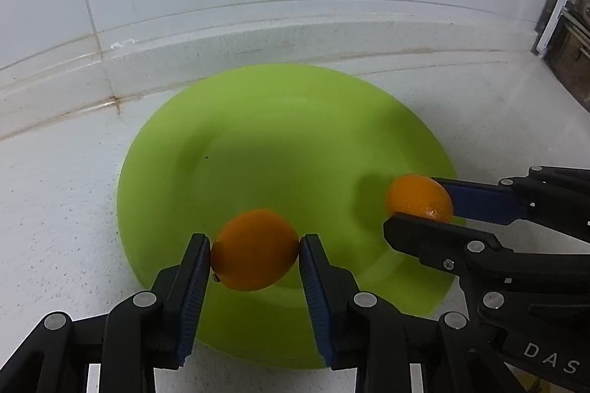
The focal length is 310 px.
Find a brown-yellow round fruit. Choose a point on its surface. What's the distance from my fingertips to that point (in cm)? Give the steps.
Where the fingertips would meet: at (253, 244), depth ≈ 13.1 cm
Brown-yellow round fruit: at (253, 250), depth ≈ 10.8 cm
Forward = object depth - fingertip depth = 10.8 - 13.1 = -2.3 cm
Right of the fingertips ≈ 0.0 cm
Down from the fingertips ≈ -0.4 cm
Straight-line distance = √(forward² + right² + down²) = √((-2.3)² + 0.0² + (-0.4)²) = 2.3 cm
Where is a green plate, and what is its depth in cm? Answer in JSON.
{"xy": [309, 143], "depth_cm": 21.1}
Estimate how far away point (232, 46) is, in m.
0.25
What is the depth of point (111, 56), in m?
0.22
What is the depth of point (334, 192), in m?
0.19
